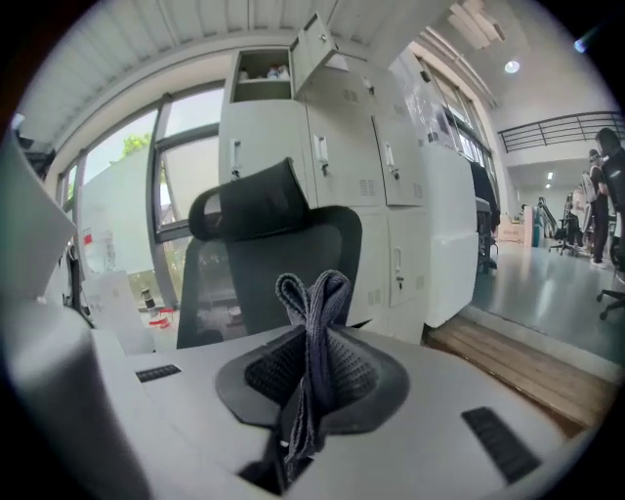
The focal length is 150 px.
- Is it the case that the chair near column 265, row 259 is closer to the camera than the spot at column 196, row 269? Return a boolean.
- True
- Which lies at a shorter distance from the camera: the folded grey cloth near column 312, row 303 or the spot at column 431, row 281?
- I'd say the folded grey cloth near column 312, row 303.
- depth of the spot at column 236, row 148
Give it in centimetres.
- I'd say 41 centimetres.
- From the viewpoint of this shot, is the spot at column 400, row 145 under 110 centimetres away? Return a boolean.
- True
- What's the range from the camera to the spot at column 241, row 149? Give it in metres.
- 0.42 metres.
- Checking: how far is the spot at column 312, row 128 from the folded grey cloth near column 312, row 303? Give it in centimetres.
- approx 61 centimetres
